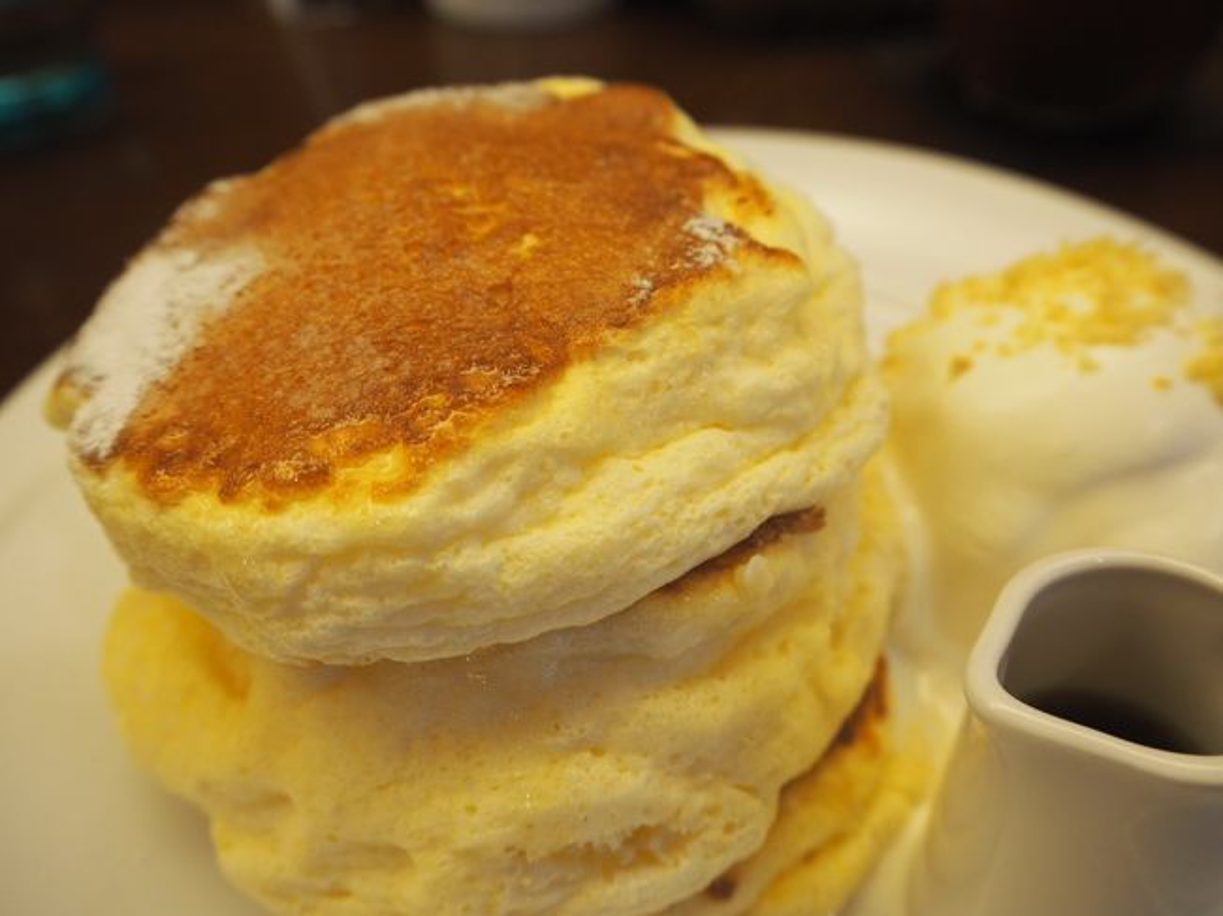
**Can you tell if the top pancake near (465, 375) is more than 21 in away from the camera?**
nope

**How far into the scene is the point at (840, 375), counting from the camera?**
roughly 9.2 in

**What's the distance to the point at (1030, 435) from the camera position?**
roughly 10.6 in

